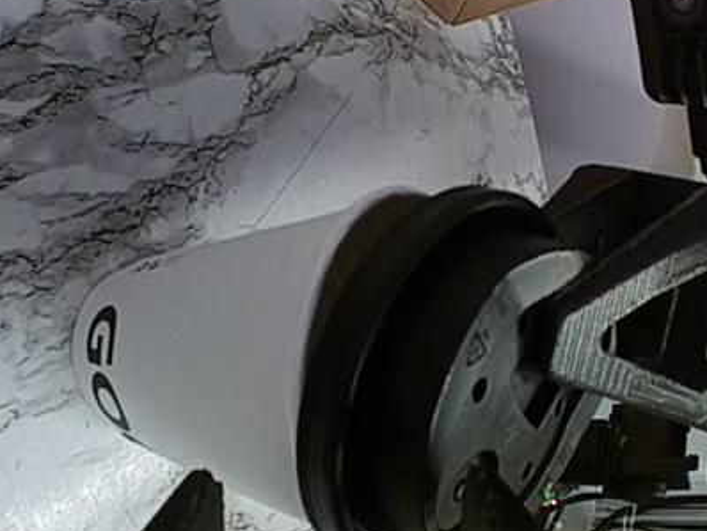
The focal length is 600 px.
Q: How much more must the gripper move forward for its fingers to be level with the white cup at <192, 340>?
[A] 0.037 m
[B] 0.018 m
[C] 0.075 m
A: [A]
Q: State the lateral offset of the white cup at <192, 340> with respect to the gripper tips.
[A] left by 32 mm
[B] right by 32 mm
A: [A]
